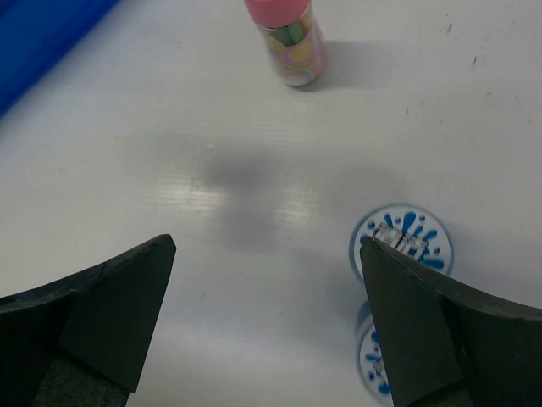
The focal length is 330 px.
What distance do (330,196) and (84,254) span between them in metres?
0.26

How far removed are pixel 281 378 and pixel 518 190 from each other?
0.25 m

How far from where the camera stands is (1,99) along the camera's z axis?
1.218ft

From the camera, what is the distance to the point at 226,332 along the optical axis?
0.987 feet

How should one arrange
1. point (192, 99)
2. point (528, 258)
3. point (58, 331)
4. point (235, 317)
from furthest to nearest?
point (192, 99) → point (235, 317) → point (528, 258) → point (58, 331)

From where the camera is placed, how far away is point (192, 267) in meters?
0.31

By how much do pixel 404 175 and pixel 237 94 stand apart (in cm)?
17.1

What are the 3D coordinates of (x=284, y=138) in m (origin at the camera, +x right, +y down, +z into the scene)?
(0.005, -0.057, 0.304)

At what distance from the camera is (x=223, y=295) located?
305 mm

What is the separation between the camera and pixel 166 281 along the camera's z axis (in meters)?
0.14

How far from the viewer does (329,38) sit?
30.3cm

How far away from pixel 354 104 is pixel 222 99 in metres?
0.13

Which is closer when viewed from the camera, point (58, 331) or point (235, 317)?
point (58, 331)

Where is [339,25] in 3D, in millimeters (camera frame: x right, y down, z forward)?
(56, -160, 302)

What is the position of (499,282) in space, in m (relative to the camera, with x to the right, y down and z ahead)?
(0.170, 0.063, 0.253)

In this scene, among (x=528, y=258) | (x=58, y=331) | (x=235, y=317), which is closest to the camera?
(x=58, y=331)

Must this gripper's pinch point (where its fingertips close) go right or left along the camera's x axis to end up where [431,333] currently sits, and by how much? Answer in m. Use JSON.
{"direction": "right", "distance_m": 0.043}

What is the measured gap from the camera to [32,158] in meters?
0.37

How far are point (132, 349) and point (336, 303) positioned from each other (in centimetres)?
20.1

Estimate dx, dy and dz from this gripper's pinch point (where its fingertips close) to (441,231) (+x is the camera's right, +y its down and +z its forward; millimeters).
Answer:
(106, 0, 53)

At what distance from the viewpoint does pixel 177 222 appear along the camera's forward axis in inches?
12.69

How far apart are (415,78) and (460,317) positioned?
26.2 centimetres

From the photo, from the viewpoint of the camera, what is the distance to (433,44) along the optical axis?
0.920 feet

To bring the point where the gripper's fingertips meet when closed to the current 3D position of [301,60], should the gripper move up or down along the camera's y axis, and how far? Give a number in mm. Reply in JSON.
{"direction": "up", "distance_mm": 128}

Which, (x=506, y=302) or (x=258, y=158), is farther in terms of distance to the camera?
(x=258, y=158)

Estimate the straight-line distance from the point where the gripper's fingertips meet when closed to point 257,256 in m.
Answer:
0.15

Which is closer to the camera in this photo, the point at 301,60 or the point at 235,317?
the point at 301,60
